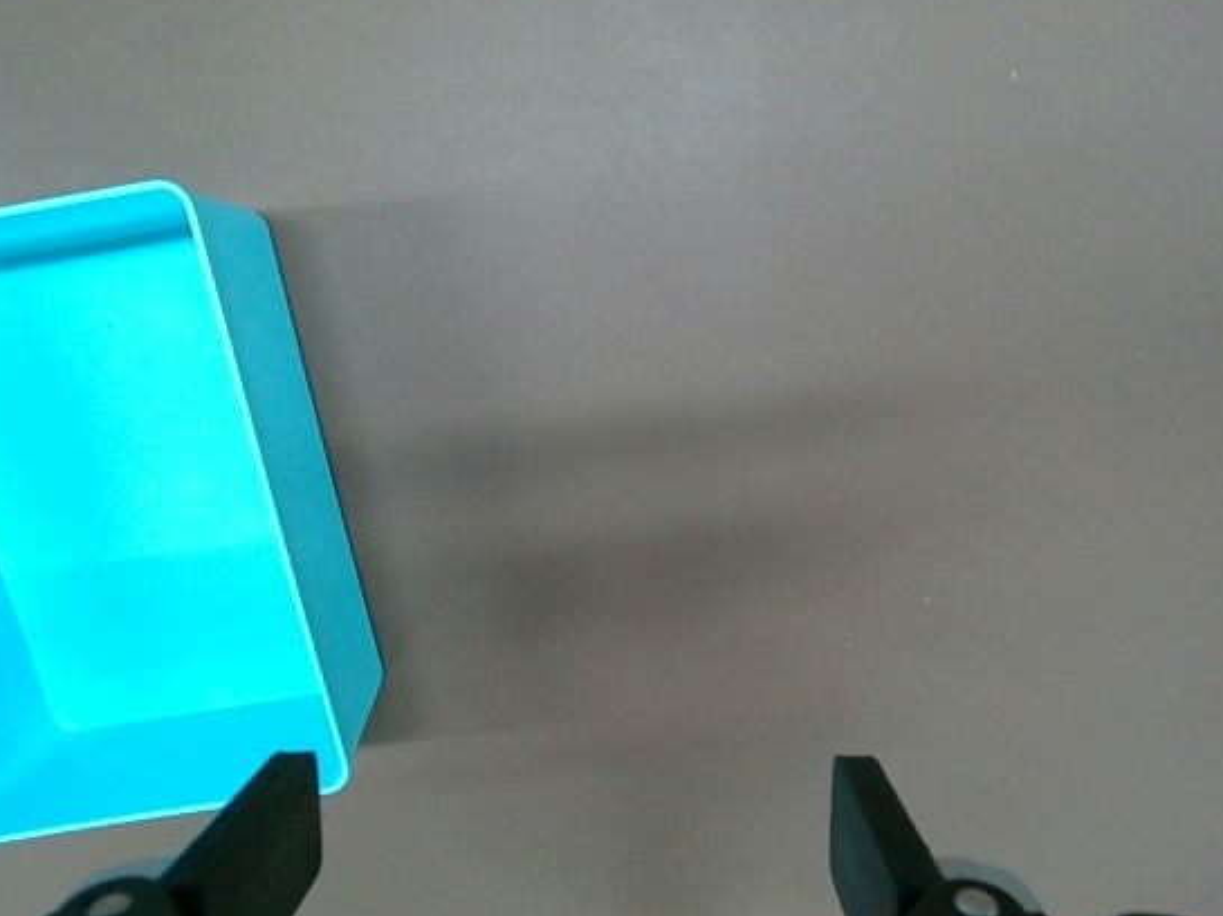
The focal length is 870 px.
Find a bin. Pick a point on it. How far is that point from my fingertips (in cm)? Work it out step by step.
Where the fingertips would meet: pixel (580, 774), depth ≈ 16.4 cm
Bin: pixel (111, 506), depth ≈ 52.8 cm
Ahead = object depth - fingertip depth = 52.8 - 16.4 = 36.4 cm
Right of the fingertips ≈ -31.0 cm
Down from the fingertips ≈ -2.5 cm
Total distance = √(ahead² + right² + down²) = √(36.4² + (-31.0)² + (-2.5)²) = 47.9 cm
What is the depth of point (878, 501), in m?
0.530
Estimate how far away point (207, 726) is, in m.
0.546
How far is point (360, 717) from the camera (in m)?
0.488
